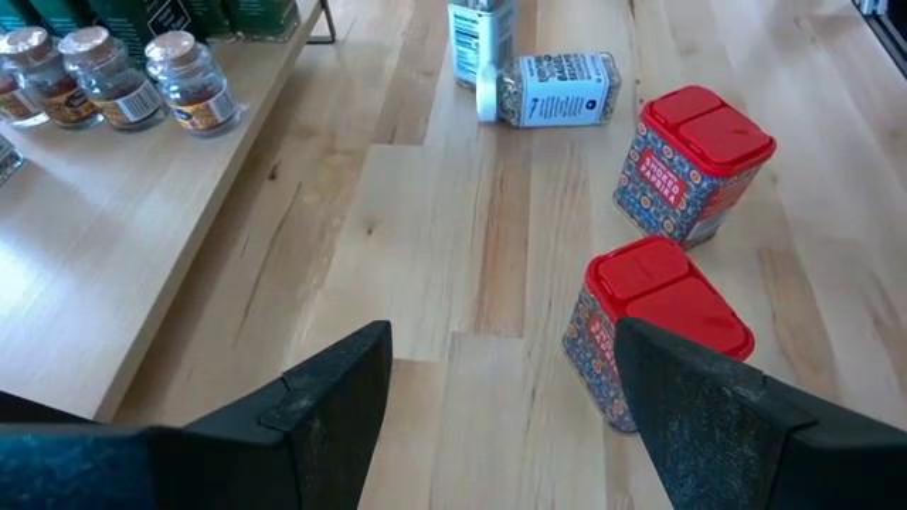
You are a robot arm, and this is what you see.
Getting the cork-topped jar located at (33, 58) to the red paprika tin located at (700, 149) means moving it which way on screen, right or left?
right
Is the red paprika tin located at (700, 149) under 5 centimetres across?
no
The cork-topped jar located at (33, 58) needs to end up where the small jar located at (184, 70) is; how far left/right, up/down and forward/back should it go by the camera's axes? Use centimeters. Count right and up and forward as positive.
+10.3, -1.1, -0.9
